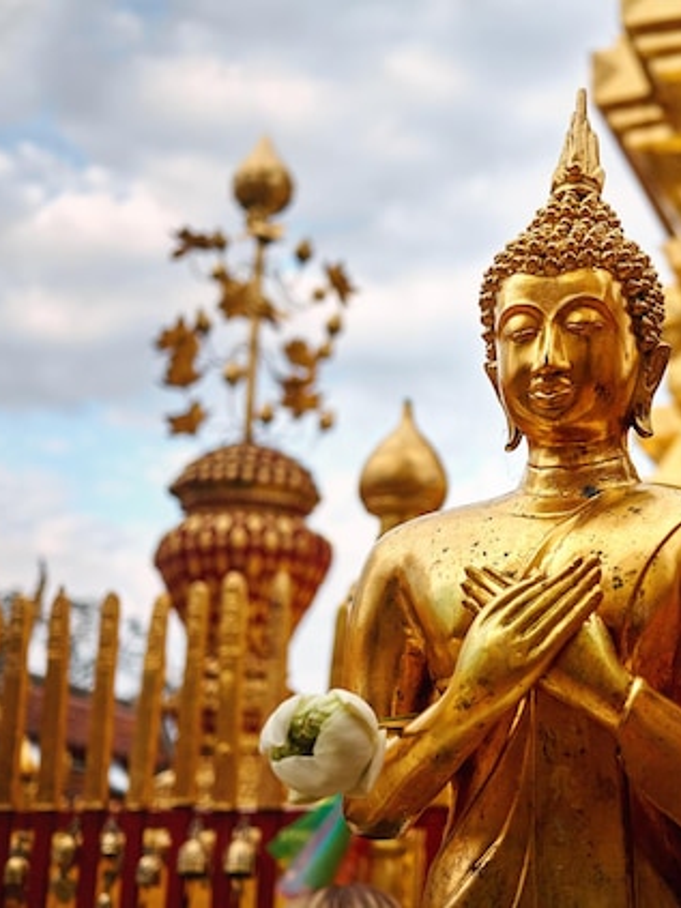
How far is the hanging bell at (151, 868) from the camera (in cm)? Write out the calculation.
Opposite edges: (152, 849), (146, 888)
Actual size ≈ 8.6 cm
Size in pixels = √((152 - 146)² + (888 - 849)²) = 39 px
Focal length ≈ 1840 px
Depth = focal length · actual size / size in pixels = 1840 · 8.6 / 39 = 405.7 cm
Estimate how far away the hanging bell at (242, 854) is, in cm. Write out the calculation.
Opposite edges: (244, 824), (238, 877)
Actual size ≈ 11.5 cm
Size in pixels = √((244 - 238)² + (877 - 824)²) = 53 px
Depth = focal length · actual size / size in pixels = 1840 · 11.5 / 53 = 399.2 cm
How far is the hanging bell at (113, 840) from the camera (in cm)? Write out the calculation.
Opposite edges: (114, 817), (105, 857)
Actual size ≈ 9.0 cm
Size in pixels = √((114 - 105)² + (857 - 817)²) = 41 px
Depth = focal length · actual size / size in pixels = 1840 · 9.0 / 41 = 403.9 cm
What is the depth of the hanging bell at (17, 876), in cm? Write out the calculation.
Opposite edges: (21, 836), (11, 907)
Actual size ≈ 16.0 cm
Size in pixels = √((21 - 11)² + (907 - 836)²) = 72 px
Depth = focal length · actual size / size in pixels = 1840 · 16.0 / 72 = 408.9 cm
